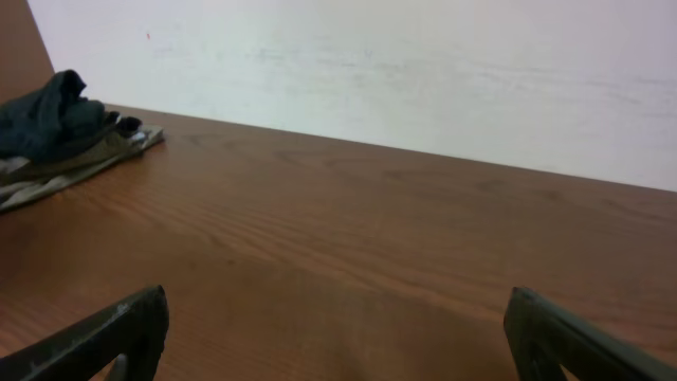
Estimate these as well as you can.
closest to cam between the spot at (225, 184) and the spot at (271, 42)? The spot at (225, 184)
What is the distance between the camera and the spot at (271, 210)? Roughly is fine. 0.45 metres
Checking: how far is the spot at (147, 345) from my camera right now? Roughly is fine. 0.09 metres
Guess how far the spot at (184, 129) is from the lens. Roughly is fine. 0.70 metres
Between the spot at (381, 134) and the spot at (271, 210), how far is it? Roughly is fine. 0.28 metres
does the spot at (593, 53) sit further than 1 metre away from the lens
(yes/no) No
